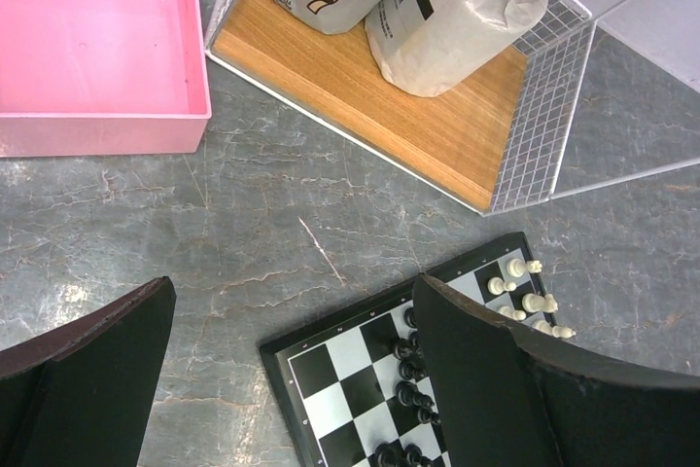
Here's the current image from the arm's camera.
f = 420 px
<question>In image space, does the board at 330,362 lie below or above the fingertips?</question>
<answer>below</answer>
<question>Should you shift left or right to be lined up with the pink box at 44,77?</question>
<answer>left</answer>
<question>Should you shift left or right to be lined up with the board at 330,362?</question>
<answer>right</answer>
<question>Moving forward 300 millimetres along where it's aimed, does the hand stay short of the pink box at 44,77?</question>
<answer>no</answer>
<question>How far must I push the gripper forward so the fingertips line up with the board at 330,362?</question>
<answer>about 4.9 centimetres</answer>
